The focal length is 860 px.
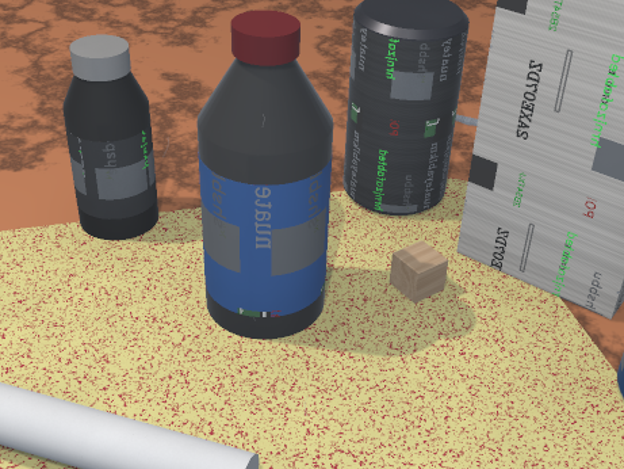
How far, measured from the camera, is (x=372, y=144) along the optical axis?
1.658 feet

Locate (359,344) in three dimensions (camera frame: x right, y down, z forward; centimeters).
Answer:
(2.4, 5.6, 43.9)

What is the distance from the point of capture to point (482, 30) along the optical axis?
0.779m

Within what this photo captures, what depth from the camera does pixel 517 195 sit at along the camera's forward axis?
459 mm

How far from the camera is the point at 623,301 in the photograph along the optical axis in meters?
0.470

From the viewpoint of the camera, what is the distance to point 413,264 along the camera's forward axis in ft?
1.503

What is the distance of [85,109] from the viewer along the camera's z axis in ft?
1.503

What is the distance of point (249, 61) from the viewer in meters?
0.370

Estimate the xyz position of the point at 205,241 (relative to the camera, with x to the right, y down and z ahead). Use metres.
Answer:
(-0.053, 0.004, 0.428)

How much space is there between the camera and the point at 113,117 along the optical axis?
460 mm

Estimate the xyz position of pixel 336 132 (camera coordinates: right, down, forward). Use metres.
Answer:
(0.018, -0.073, 0.616)

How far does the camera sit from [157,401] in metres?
0.404
